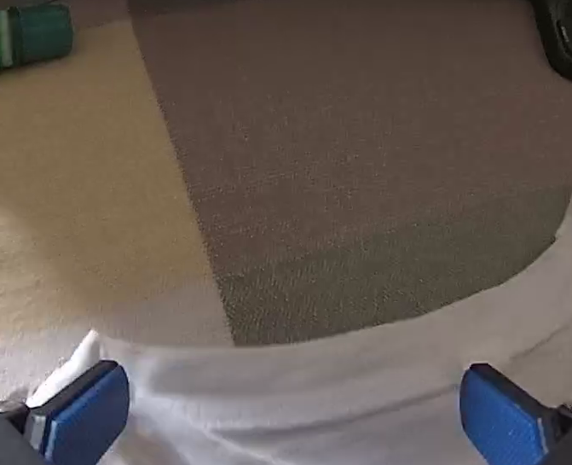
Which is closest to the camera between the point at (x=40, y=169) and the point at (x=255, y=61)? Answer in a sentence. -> Of the point at (x=40, y=169) and the point at (x=255, y=61), the lower depth value goes to the point at (x=40, y=169).
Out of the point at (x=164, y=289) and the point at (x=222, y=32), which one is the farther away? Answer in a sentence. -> From the camera's viewpoint, the farther of the point at (x=164, y=289) and the point at (x=222, y=32) is the point at (x=222, y=32).
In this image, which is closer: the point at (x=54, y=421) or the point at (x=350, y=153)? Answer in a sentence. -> Of the point at (x=54, y=421) and the point at (x=350, y=153), the lower depth value goes to the point at (x=54, y=421).
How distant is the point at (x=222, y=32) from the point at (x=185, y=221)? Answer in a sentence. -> Measured point to point, the point at (x=185, y=221) and the point at (x=222, y=32) are 4 in apart.
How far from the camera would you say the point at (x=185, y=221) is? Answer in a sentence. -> The distance between the lens and the point at (x=185, y=221) is 8 in.
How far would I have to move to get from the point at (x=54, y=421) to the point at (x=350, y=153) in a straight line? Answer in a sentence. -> The point at (x=54, y=421) and the point at (x=350, y=153) are 6 in apart.
